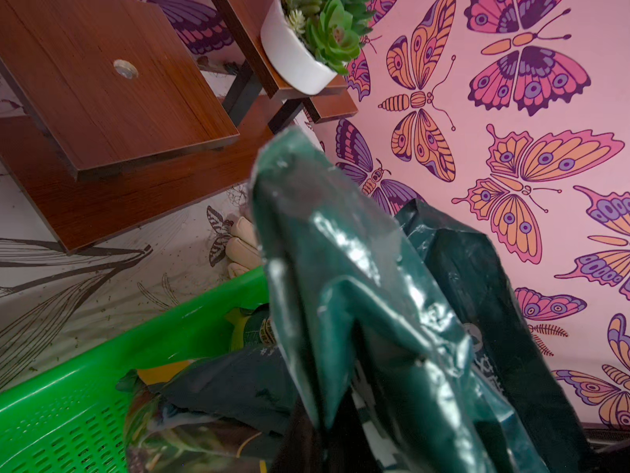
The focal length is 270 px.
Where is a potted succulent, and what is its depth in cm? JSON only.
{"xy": [311, 33], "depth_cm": 21.5}
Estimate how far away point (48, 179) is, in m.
0.281
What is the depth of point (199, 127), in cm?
25.3
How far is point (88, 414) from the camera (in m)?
0.248
